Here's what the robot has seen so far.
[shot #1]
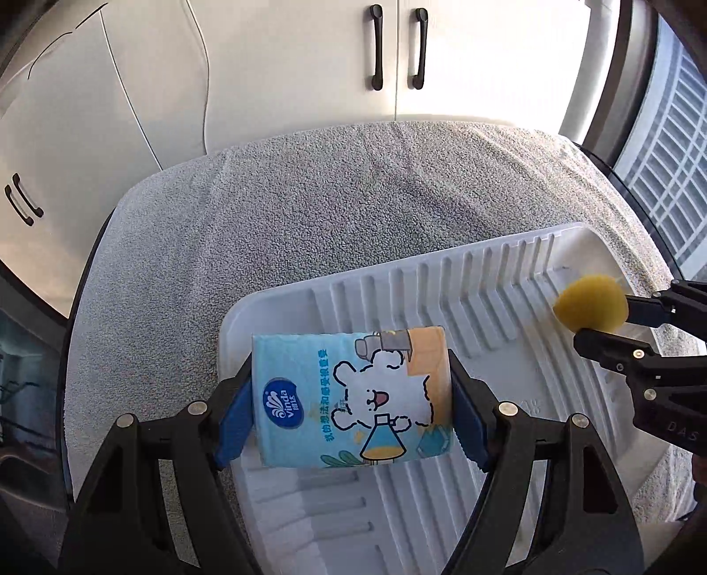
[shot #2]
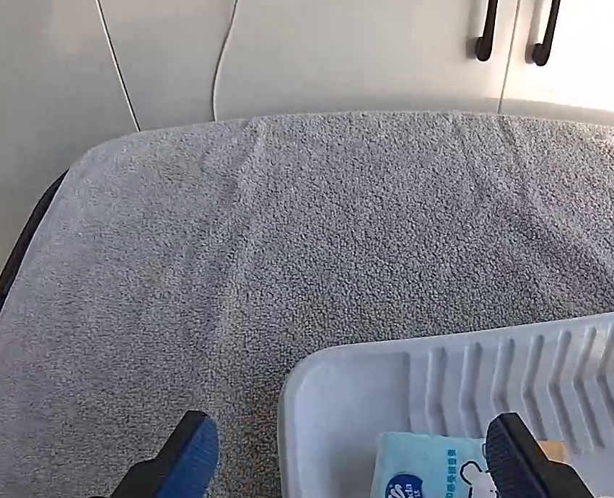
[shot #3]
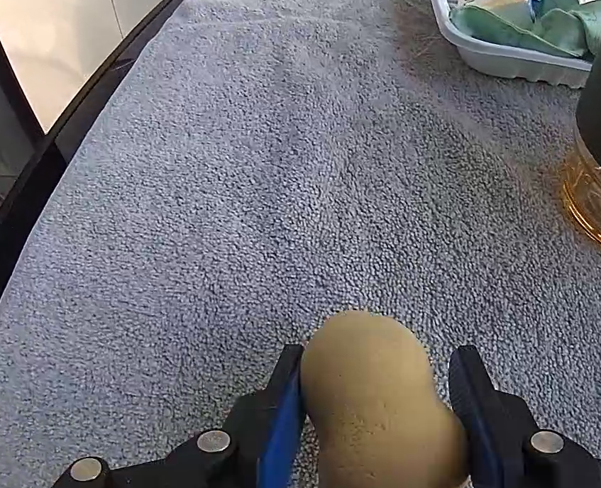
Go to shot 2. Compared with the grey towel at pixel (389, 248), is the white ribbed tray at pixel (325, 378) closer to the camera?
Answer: Yep
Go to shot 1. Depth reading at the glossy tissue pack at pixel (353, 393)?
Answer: Around 0.09 m.
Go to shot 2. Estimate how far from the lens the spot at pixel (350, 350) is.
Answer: About 0.17 m.
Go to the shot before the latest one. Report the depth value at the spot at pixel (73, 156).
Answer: Estimated at 0.46 m.
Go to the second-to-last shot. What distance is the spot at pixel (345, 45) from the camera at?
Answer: I'd estimate 0.38 m.
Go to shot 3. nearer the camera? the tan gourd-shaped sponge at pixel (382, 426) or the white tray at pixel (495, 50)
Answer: The tan gourd-shaped sponge is nearer the lens.
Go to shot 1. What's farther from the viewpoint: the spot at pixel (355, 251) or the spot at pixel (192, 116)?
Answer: The spot at pixel (192, 116) is farther.
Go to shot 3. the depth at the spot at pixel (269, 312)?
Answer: It's 0.16 m away.
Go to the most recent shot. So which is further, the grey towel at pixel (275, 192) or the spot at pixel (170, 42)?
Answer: The spot at pixel (170, 42) sits farther back.
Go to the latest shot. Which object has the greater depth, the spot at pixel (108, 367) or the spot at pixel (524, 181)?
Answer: I think the spot at pixel (524, 181).
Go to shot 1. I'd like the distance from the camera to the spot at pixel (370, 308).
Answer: It's 0.15 m away.
